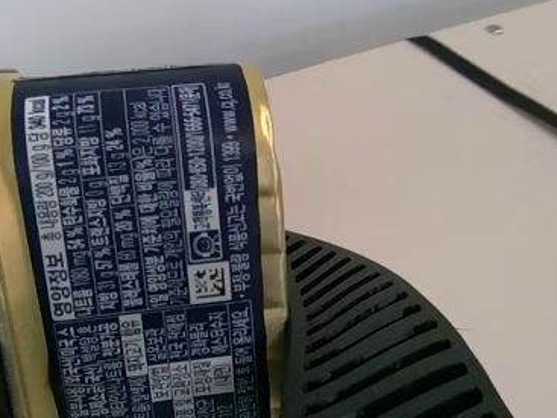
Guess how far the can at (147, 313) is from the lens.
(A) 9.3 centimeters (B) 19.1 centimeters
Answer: A
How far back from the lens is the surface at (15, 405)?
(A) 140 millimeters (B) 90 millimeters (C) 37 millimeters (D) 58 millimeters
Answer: B
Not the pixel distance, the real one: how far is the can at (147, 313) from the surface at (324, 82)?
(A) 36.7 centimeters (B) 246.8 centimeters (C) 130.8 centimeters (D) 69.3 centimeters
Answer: A
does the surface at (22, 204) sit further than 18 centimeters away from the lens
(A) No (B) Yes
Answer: A
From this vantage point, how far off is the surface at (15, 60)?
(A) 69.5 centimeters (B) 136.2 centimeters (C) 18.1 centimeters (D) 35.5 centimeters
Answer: D
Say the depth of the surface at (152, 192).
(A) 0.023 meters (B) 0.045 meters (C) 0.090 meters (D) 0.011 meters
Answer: C
